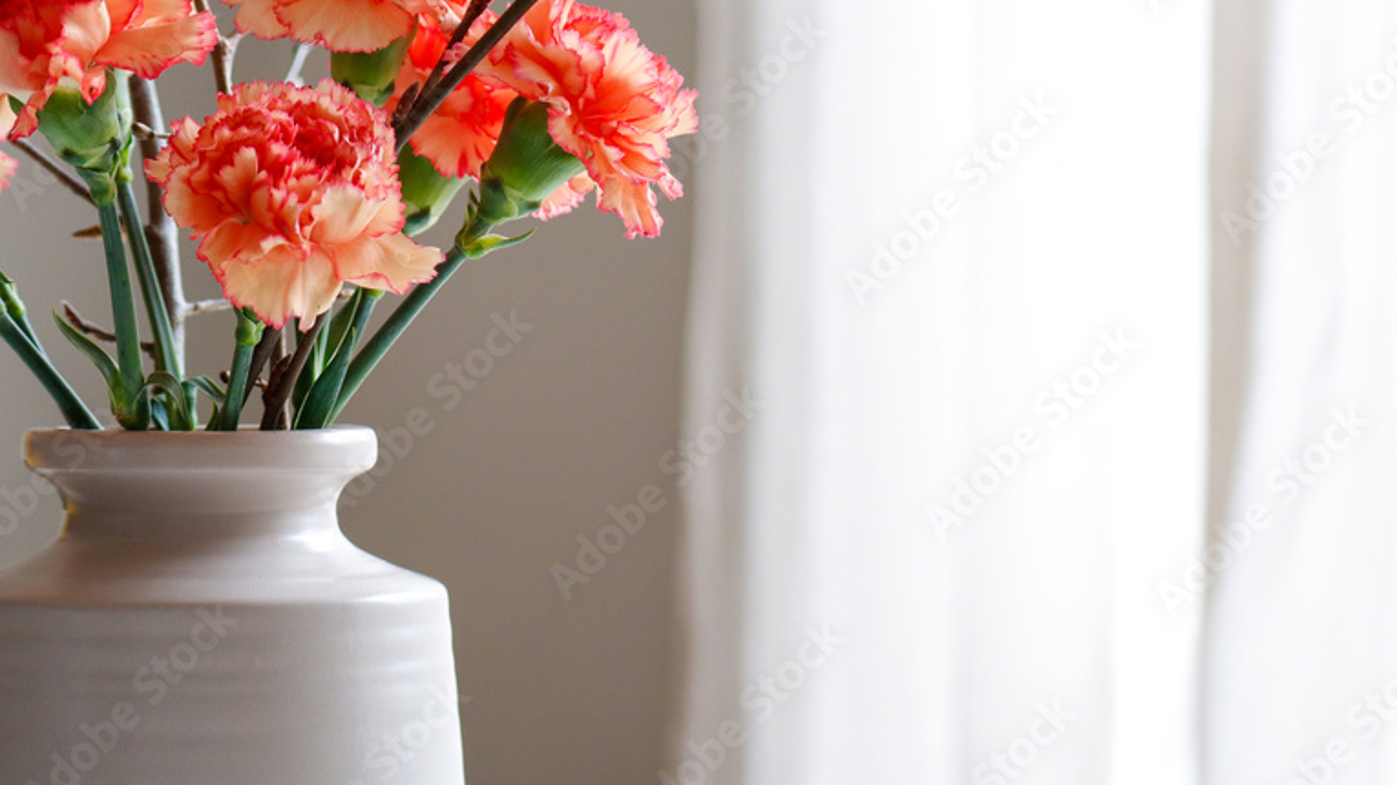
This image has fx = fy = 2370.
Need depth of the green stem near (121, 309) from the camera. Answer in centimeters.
around 57.7 centimeters
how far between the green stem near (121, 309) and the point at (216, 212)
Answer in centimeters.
around 6.5 centimeters
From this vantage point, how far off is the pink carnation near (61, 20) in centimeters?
around 52.5 centimeters
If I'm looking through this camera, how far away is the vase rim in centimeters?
around 55.9 centimeters
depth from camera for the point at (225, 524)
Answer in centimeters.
around 56.6 centimeters
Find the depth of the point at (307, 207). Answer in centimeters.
around 51.5 centimeters
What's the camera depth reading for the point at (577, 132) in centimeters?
around 55.7 centimeters
